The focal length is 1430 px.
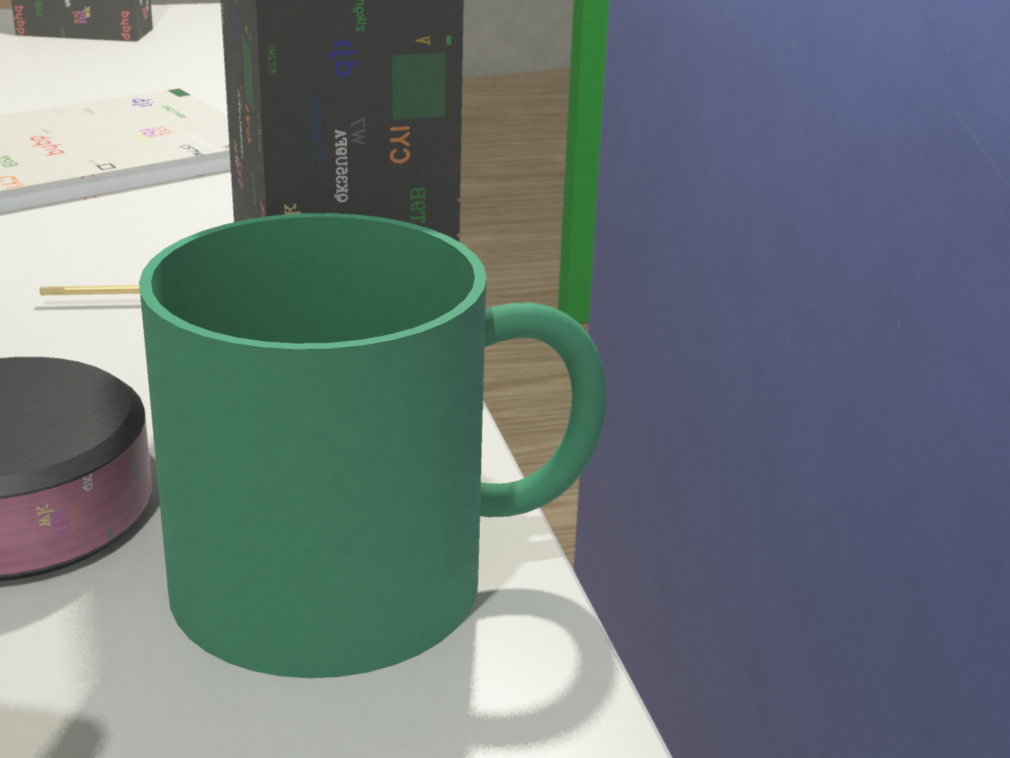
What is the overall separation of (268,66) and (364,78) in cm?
2.9

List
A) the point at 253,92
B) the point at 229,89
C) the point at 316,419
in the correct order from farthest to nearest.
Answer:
the point at 229,89 → the point at 253,92 → the point at 316,419

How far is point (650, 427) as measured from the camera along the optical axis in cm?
116.5

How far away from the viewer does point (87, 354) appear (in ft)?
1.792

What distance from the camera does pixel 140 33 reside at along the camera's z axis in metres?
0.970

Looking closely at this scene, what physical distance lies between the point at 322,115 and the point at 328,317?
0.201 feet

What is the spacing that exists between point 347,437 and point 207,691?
0.082 m

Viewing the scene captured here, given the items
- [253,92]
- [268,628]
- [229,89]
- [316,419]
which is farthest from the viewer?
[229,89]

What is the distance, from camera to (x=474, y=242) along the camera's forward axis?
2499mm

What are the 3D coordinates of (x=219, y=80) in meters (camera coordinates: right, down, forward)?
(-0.178, -0.186, 0.889)

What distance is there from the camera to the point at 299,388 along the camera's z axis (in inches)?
13.41

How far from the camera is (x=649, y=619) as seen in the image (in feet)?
3.973

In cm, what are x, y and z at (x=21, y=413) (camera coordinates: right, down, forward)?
(-14.6, 1.0, 43.2)

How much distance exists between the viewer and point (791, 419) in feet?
2.974

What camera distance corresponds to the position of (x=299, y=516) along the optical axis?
0.357m

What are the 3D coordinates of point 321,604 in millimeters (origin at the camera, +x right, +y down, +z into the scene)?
(-48, 58, 370)

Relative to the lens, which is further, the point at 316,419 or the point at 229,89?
the point at 229,89

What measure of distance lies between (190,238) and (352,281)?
51 millimetres

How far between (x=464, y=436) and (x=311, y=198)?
0.109 metres

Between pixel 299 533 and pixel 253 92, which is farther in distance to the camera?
pixel 253 92

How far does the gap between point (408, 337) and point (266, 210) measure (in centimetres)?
11.5

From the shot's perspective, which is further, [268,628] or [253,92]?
[253,92]

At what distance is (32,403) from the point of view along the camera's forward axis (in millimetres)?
438
